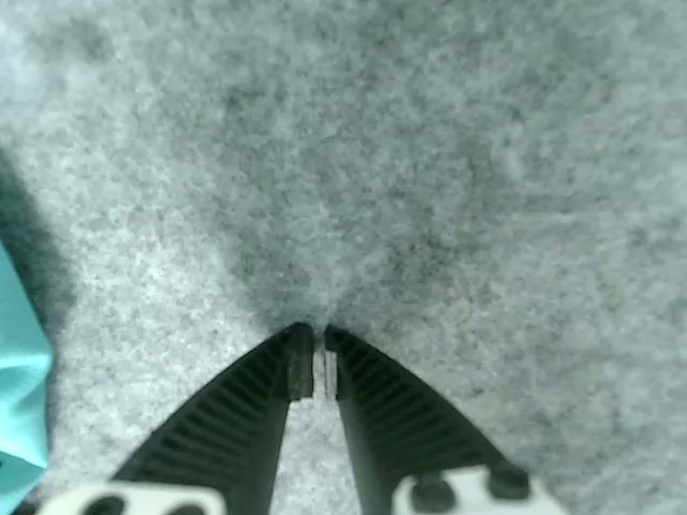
**Question:** Length of the straight line joining the spot at (167, 207) and the spot at (166, 303), in centimetres? Leave out the unit.
**Answer:** 2.8

**Question:** Length of the straight line joining the spot at (332, 25) and the spot at (364, 85), in centimetres? Leave out the unit.
**Answer:** 1.5

**Question:** Length of the straight line joining the spot at (121, 330) and the spot at (391, 461), in centimetres? Leave out the unit.
**Answer:** 9.4

**Question:** depth of the spot at (332, 25)
Use centimetres. Leave out the unit.
**Answer:** 11.4

**Question:** What's the camera depth reading for the spot at (534, 334), in centimetres? Leave out the unit.
**Answer:** 14.2

**Question:** Say whether the spot at (121, 330) sits closer to the lens than the spot at (364, 85) does. True or false?
**Answer:** false

